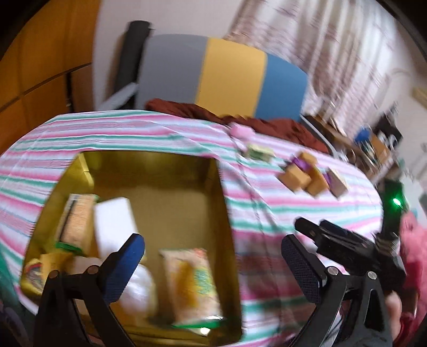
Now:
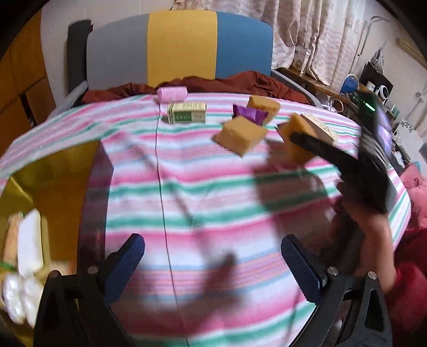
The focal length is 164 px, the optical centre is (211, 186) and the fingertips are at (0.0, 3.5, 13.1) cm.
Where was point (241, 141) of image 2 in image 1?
[296, 182]
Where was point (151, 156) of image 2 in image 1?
[244, 181]
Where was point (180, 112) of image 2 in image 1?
[255, 151]
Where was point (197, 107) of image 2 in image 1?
[267, 150]
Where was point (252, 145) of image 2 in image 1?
[300, 186]
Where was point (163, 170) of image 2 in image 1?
[255, 193]
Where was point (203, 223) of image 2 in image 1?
[281, 230]
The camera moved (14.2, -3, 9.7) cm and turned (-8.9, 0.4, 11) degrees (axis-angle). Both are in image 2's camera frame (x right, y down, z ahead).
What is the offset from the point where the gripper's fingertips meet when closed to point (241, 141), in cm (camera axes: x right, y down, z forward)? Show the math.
Same point in image 1: (296, 182)
Lens distortion: too large to triangulate
Estimated depth: about 23.5 cm
Right of the camera: about 4.4 cm
Down from the camera: about -6.8 cm
Offset = (right, down, depth) - fingertips = (4.4, -6.8, 23.5) - (0.0, 3.5, 13.1) = (4.4, -10.3, 10.4) cm
Between the fingers? no
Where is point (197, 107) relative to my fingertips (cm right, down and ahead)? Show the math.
Same point in image 1: (267, 150)
Lens distortion: too large to triangulate
Estimated depth: about 27.5 cm
Right of the camera: about -2.7 cm
Down from the camera: about -14.6 cm
Offset = (right, down, depth) - fingertips = (-2.7, -14.6, 27.5) - (0.0, 3.5, 13.1) = (-2.7, -18.1, 14.4) cm
Between the fingers? no
